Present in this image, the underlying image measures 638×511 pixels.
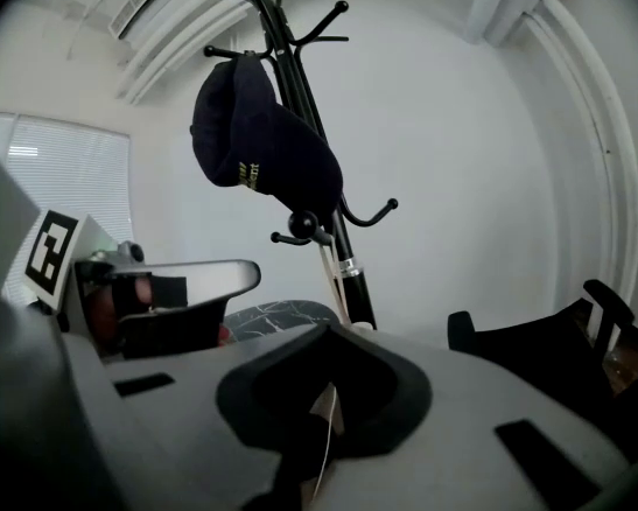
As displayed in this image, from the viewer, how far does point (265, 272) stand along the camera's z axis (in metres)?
1.007

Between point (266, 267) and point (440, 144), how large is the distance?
1.131 meters

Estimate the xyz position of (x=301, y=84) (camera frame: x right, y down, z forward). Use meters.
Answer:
(-0.029, -0.257, 0.195)

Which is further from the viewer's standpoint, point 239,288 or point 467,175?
point 467,175

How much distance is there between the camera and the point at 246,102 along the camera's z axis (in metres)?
0.138

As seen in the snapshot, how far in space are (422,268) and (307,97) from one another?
0.842 meters

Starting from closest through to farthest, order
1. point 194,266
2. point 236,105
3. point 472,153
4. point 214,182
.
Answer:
point 194,266 < point 236,105 < point 214,182 < point 472,153

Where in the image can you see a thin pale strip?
[328, 432]

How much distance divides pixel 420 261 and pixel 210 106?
913 mm

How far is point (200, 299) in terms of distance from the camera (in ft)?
0.330

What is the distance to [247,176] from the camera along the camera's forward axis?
173mm

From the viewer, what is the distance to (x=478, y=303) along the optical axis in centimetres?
76.0

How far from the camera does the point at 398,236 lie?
78.3 centimetres

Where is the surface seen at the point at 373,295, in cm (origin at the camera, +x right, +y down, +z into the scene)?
(27.6, 20.7, 86.7)

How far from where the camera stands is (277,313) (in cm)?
77.8

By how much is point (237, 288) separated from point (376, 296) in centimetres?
84.4

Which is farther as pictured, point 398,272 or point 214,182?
point 398,272

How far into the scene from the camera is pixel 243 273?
0.405 ft
